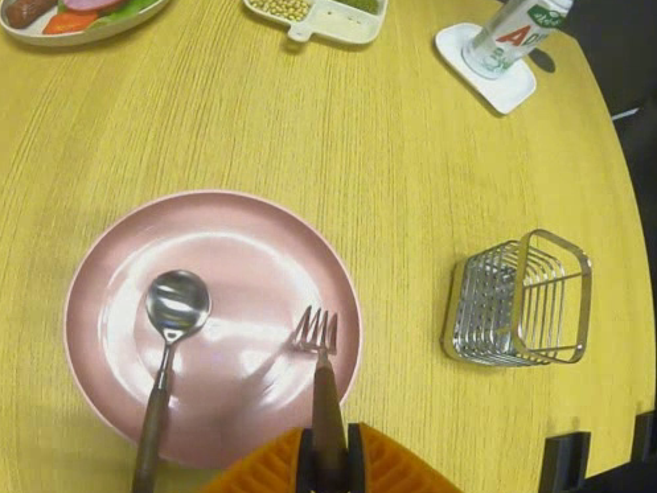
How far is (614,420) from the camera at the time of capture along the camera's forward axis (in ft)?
1.248

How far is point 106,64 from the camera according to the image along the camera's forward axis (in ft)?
1.122

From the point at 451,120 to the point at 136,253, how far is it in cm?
35.8

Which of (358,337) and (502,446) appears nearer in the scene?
(358,337)

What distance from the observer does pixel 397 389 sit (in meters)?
0.322

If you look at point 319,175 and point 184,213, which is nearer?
point 184,213

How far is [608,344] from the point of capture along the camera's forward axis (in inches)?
16.23

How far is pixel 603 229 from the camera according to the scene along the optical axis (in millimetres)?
477

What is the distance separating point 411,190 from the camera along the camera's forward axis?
0.395m

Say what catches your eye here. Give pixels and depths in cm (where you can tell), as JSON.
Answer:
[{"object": "table", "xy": [327, 128], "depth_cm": 39.1}, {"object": "pink plate", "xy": [115, 247], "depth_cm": 27.2}, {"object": "wire holder", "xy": [521, 300]}]

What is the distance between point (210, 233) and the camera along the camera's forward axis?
0.306 metres

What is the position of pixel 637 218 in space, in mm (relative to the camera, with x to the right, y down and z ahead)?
(453, -53, 520)

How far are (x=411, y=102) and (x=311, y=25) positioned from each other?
14.9 cm

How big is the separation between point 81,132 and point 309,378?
29.4cm

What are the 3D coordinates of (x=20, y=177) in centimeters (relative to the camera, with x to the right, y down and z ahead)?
(-24.8, -6.7, 28.2)

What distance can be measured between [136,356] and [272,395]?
0.100 m

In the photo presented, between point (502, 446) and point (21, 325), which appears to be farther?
point (502, 446)

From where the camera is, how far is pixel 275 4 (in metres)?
0.417
